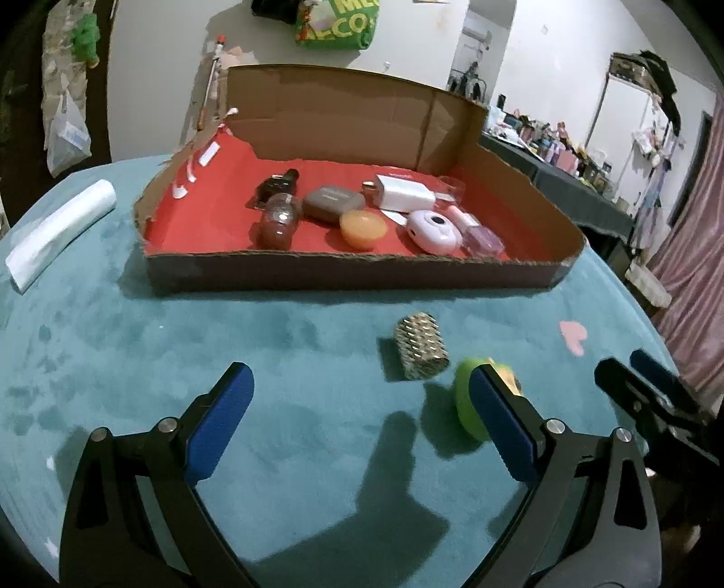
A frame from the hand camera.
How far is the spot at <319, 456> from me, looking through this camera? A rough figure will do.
Close to 11 centimetres.
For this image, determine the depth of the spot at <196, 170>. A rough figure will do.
Close to 21 centimetres.
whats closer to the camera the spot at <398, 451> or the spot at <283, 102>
The spot at <398, 451> is the nearer one.
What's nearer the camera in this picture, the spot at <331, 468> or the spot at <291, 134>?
That would be the spot at <331, 468>.
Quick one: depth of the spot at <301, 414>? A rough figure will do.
Its depth is about 12 centimetres.
